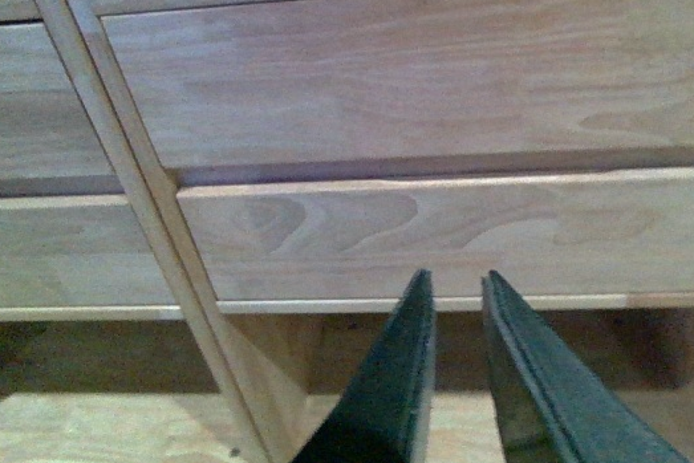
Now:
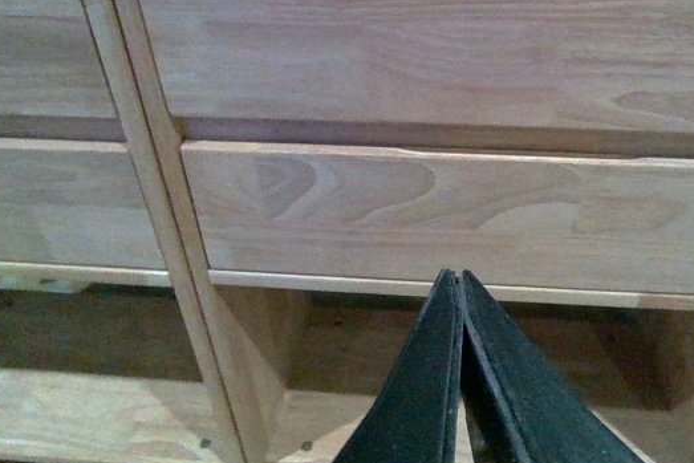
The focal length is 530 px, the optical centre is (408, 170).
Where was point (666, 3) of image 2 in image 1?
[619, 31]
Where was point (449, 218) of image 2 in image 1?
[435, 240]
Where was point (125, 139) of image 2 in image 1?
[124, 192]
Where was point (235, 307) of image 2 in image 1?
[247, 331]
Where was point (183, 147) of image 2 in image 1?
[179, 195]
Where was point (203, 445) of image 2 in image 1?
[233, 453]
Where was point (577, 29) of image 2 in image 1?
[536, 62]
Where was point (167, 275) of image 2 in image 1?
[179, 309]
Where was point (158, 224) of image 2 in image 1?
[165, 265]
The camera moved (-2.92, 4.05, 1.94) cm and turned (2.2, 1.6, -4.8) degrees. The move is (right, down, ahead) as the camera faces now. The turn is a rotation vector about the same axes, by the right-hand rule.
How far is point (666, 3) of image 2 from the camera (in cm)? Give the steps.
Match in image 1: (619, 31)
Lens distortion: small
Corrected for the turn = (619, 31) rotated by (-2.2, -1.6, 4.8) degrees = (610, 71)
Parallax in y = 71 − 3 = 68 px
Pixels from centre = 71 − 170 = -99 px
Depth = (focal length × move down − pixels from centre × move ahead) / parallax = (530 × 4.05 − (-99) × 1.94) / 68 = (2146.5 − (-192.06)) / 68 = 2338.56 / 68 = 34.4 cm
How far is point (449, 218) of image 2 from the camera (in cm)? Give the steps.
Match in image 1: (435, 240)
Lens distortion: small
Corrected for the turn = (435, 240) rotated by (-2.2, -1.6, 4.8) degrees = (413, 262)
Parallax in y = 262 − 218 = 44 px
Pixels from centre = 262 − 170 = 92 px
Depth = (focal length × move down − pixels from centre × move ahead) / parallax = (530 × 4.05 − 92 × 1.94) / 44 = (2146.5 − 178.48) / 44 = 1968.02 / 44 = 44.7 cm
